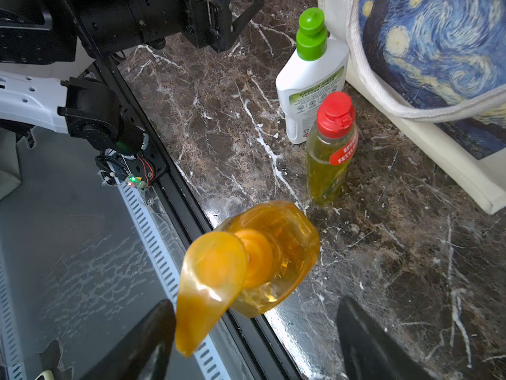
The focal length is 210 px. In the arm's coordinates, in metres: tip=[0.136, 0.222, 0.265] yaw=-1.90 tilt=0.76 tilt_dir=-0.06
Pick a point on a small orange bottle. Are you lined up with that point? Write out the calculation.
Small orange bottle: at (264, 244)
Spot straight below the gripper: (277, 289)
Error right in the picture ≈ -0.004 m
Error up in the picture ≈ 0.027 m
Picture right, in the arm's axes = (cos(yaw), sin(yaw)) = (cos(-1.90), sin(-1.90)) = (-0.323, -0.946)
Picture up, in the arm's axes = (-sin(yaw), cos(yaw)) = (0.946, -0.323)
Move = error right · picture right + error up · picture up = -0.004 · (-0.323, -0.946) + 0.027 · (0.946, -0.323) = (0.027, -0.005) m
Target = tip + move = (0.136, 0.222) + (0.027, -0.005) = (0.163, 0.217) m
Distance to move = √(0.027² + (-0.005)²) = 0.027 m
Lined up (within 0.02 m)? 0.027 ≥ 0.02, so no
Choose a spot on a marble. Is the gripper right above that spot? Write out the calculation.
Marble: at (452, 272)
Spot straight below the gripper: (277, 289)
Error right in the picture ≈ 0.204 m
Error up in the picture ≈ -0.001 m
Picture right, in the arm's axes = (cos(yaw), sin(yaw)) = (cos(-1.90), sin(-1.90)) = (-0.323, -0.946)
Picture up, in the arm's axes = (-sin(yaw), cos(yaw)) = (0.946, -0.323)
Move = error right · picture right + error up · picture up = 0.204 · (-0.323, -0.946) + (-0.001) · (0.946, -0.323) = (-0.067, -0.193) m
Target = tip + move = (0.136, 0.222) + (-0.067, -0.193) = (0.069, 0.029) m
Distance to move = √((-0.067)² + (-0.193)²) = 0.204 m
Lined up (within 0.02 m)? 0.204 ≥ 0.02, so no
